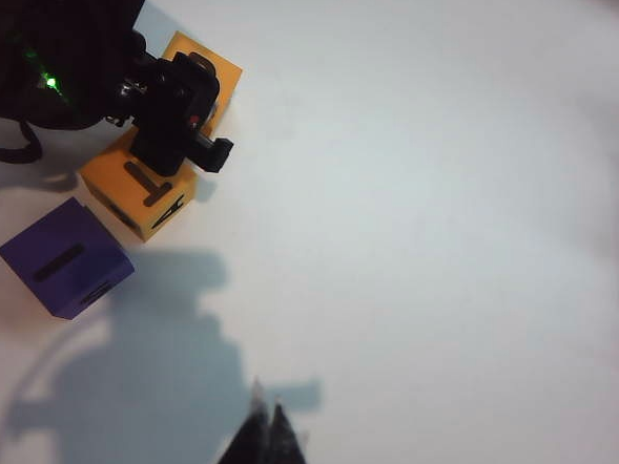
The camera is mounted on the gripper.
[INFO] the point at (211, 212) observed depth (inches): 14.3
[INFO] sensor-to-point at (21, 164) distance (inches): 13.2
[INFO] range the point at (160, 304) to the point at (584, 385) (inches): 14.3
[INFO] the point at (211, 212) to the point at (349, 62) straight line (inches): 7.3
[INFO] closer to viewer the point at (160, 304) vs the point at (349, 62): point at (160, 304)
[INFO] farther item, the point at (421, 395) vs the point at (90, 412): point at (421, 395)
